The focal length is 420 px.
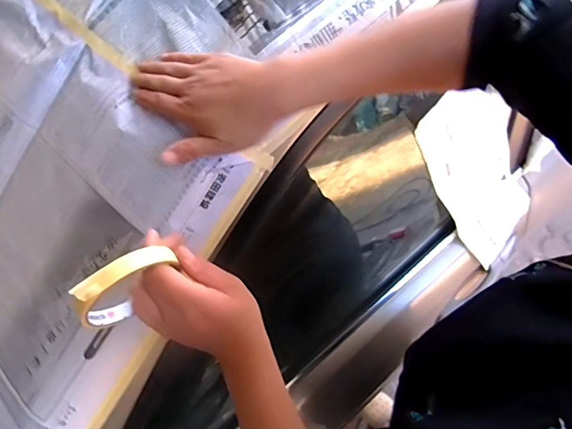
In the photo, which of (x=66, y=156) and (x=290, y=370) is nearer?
(x=66, y=156)

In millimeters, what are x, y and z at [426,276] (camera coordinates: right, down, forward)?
(295, 130, 861)

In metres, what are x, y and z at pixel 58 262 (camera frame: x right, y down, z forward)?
(-0.243, 0.051, 0.463)

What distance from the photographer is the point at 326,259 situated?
888mm

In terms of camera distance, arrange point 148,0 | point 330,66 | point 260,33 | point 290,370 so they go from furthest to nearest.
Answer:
1. point 290,370
2. point 148,0
3. point 260,33
4. point 330,66

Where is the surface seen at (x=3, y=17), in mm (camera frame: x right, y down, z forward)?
(-340, -238, 524)

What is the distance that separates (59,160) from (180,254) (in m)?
0.213

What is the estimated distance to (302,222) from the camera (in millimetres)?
870

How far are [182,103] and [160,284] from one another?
16.9 centimetres

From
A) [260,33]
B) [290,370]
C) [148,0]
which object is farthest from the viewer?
[290,370]

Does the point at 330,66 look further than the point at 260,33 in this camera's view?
No

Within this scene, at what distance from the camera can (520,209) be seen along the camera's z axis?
828mm

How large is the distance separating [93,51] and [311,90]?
0.884 ft

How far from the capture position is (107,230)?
44.1 centimetres

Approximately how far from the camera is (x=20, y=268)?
488mm

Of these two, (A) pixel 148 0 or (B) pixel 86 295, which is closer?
(B) pixel 86 295

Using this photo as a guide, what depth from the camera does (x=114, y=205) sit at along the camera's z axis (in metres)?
0.437

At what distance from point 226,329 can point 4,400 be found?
11.95 inches

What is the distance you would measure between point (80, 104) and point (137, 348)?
0.269 metres

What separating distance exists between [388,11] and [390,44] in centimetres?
12.6

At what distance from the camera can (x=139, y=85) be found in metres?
0.437

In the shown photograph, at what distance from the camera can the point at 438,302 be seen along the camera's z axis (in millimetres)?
863

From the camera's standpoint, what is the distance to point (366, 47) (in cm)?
33.9
